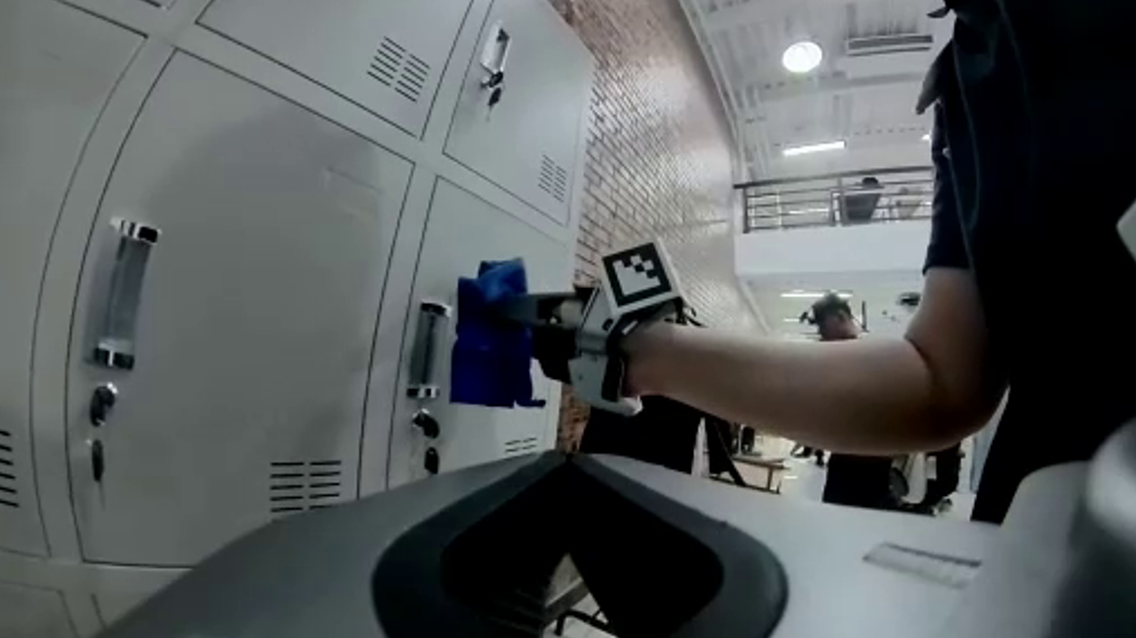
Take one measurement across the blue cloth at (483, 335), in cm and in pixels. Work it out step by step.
Physical size ≈ 7.5 cm
Opposite edges: (457, 337), (528, 332)
Size in the image = √((528 − 457)² + (337 − 332)²) = 71 px
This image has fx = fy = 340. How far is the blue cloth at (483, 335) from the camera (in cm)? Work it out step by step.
Depth = focal length × physical size / size in the image = 340 × 7.5 / 71 = 35.9 cm
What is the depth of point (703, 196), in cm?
321.9
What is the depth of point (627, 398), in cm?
31.8
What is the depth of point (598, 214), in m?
1.57
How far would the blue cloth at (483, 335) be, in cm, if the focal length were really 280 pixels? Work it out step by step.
Depth = focal length × physical size / size in the image = 280 × 7.5 / 71 = 29.6 cm
